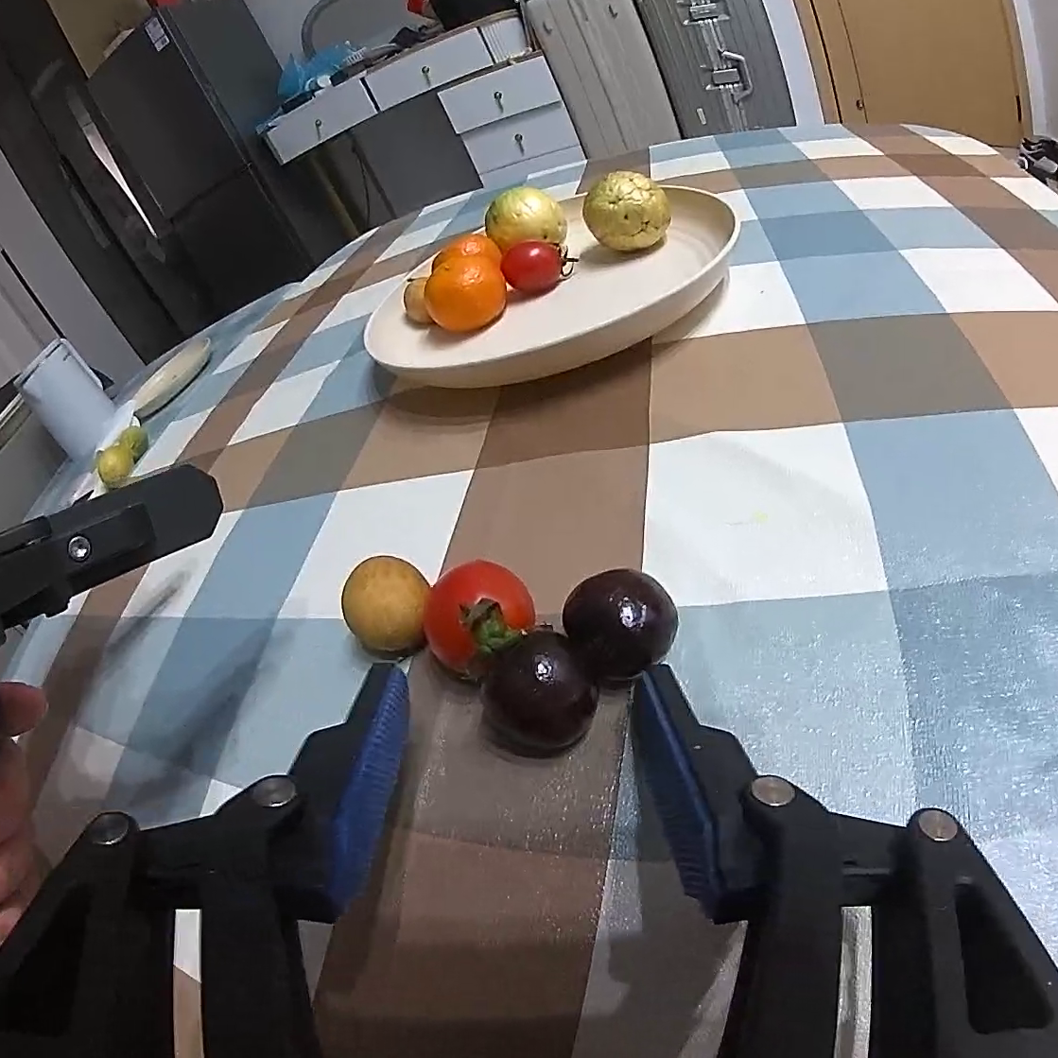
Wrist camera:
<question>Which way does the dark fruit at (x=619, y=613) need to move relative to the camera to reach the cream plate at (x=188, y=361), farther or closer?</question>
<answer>Farther</answer>
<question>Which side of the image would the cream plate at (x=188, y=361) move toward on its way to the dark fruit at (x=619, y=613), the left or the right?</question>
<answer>Right</answer>
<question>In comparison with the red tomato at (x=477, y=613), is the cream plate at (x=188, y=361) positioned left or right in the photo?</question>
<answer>Left</answer>
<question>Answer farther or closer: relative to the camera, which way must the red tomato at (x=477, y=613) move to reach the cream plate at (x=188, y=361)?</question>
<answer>Farther</answer>
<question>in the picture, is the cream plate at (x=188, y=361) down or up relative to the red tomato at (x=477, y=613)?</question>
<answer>Up</answer>
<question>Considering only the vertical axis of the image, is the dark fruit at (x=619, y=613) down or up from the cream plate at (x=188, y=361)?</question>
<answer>Down</answer>
